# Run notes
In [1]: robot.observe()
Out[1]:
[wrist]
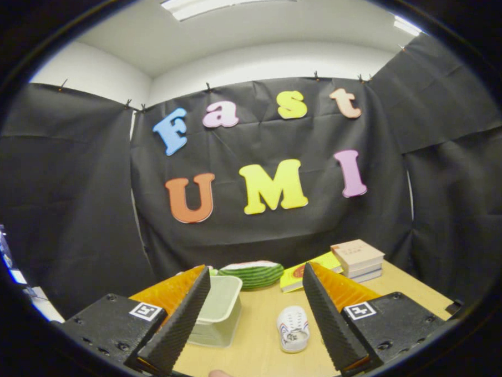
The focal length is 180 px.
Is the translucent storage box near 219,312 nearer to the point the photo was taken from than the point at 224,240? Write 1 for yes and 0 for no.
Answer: 1
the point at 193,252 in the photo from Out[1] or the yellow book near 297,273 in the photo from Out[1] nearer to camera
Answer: the yellow book near 297,273 in the photo from Out[1]
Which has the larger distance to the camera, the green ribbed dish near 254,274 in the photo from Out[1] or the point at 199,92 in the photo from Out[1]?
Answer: the point at 199,92 in the photo from Out[1]
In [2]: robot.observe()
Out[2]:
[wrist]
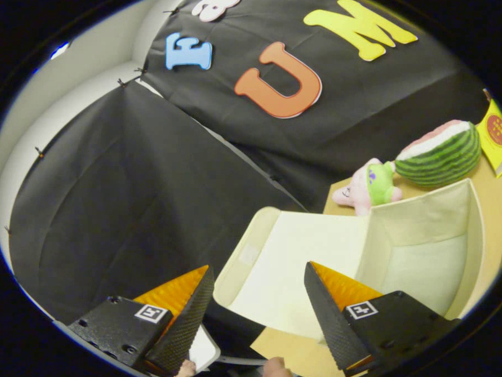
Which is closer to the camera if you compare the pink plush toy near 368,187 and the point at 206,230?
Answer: the pink plush toy near 368,187
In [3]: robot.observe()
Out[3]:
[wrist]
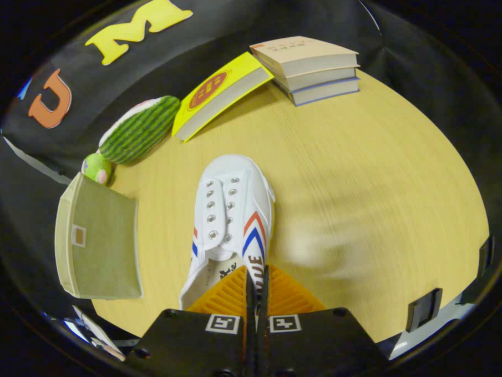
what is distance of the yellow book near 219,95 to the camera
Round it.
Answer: roughly 31 centimeters
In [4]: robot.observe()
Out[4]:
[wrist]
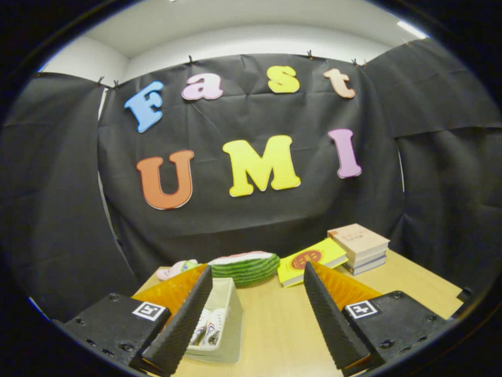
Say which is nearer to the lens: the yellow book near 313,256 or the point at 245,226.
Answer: the yellow book near 313,256
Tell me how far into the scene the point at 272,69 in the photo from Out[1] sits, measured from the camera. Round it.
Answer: roughly 118 centimeters
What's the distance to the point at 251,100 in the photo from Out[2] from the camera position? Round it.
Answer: roughly 67 centimeters
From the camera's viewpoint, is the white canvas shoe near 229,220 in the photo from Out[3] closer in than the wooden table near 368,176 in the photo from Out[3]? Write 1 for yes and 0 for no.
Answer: 1
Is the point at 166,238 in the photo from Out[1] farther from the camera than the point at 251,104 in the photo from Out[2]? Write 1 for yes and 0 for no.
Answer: 1
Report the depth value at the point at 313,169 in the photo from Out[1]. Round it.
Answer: roughly 97 centimeters
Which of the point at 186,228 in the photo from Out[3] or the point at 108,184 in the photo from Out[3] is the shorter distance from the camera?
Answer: the point at 186,228 in the photo from Out[3]
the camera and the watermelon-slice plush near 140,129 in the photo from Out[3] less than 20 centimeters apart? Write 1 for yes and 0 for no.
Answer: 0
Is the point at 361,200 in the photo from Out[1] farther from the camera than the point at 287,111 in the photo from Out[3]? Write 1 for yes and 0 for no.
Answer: 1
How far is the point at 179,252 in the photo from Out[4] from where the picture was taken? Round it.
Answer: roughly 84 centimeters
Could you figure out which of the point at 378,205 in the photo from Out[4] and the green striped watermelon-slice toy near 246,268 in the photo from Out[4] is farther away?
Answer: the point at 378,205 in the photo from Out[4]
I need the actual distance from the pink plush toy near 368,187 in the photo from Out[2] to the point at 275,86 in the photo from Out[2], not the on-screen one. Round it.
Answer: roughly 53 centimeters
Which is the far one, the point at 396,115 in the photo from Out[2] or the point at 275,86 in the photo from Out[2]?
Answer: the point at 275,86 in the photo from Out[2]
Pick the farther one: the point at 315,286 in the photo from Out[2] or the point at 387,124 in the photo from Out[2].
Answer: the point at 387,124 in the photo from Out[2]
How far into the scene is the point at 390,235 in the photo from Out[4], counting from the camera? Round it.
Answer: roughly 89 centimeters
